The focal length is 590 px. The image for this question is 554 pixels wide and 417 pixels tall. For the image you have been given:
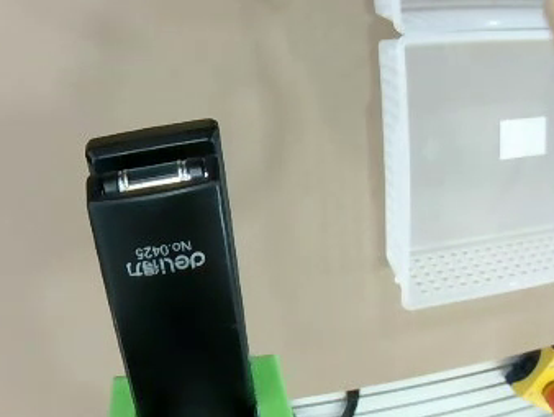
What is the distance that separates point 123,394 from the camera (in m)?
0.132

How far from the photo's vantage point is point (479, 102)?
0.493 metres

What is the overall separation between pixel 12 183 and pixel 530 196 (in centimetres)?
46.4

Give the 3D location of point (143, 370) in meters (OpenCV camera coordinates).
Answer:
(-0.028, 0.035, 0.122)

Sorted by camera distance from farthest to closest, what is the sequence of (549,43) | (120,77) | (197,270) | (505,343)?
(505,343), (549,43), (120,77), (197,270)

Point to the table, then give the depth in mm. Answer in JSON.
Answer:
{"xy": [118, 74], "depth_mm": 439}

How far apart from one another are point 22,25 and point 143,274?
374 millimetres

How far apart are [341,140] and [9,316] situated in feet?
1.090

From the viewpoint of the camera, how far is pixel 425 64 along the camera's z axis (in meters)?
0.475

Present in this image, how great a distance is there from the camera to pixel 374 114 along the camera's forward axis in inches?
19.04

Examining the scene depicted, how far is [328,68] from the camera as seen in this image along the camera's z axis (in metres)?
0.465

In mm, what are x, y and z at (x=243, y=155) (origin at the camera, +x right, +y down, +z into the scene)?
(-26, -43, 478)

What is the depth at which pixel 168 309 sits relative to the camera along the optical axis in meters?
0.118

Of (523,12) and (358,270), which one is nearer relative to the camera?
(523,12)

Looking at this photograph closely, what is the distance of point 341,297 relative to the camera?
0.539m

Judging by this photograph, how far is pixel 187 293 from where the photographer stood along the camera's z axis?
11.8 centimetres

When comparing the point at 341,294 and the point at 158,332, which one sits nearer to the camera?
the point at 158,332

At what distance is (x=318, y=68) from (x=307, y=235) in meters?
0.142

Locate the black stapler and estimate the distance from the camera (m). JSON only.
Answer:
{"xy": [181, 322], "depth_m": 0.119}
